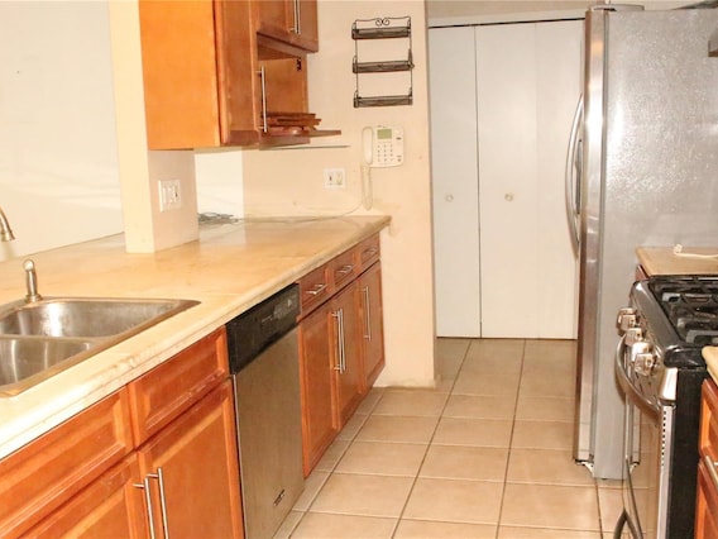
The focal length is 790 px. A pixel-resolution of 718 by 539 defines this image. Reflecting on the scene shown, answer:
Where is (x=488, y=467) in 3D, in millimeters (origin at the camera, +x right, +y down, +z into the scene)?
(498, 760, 3035)

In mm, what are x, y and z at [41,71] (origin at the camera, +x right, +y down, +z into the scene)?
(-1585, -986, 3947)

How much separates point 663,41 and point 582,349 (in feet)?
3.63

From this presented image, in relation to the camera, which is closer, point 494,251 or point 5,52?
point 5,52

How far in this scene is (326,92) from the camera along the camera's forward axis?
383 centimetres

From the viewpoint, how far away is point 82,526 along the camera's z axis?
55.8 inches

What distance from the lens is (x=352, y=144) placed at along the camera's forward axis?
3.83 meters

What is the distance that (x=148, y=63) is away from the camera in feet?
9.00

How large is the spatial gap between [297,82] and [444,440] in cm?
180

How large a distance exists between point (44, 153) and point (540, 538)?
301cm

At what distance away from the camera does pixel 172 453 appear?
1749mm

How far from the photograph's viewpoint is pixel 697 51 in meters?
2.61

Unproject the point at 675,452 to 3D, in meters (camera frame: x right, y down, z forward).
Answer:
(0.67, 0.39, 1.68)

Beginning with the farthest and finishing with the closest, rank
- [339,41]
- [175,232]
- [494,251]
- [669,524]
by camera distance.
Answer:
1. [494,251]
2. [339,41]
3. [175,232]
4. [669,524]

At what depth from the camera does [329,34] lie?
3.77 m

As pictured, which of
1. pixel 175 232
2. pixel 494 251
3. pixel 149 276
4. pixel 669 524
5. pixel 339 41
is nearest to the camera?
pixel 669 524

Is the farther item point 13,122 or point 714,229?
point 13,122

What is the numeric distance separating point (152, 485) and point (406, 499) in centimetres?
135

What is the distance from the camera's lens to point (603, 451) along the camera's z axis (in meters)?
2.86

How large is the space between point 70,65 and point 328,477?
242 cm

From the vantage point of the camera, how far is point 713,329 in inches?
66.5

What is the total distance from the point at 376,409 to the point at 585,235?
141 cm

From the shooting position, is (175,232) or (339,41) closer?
(175,232)
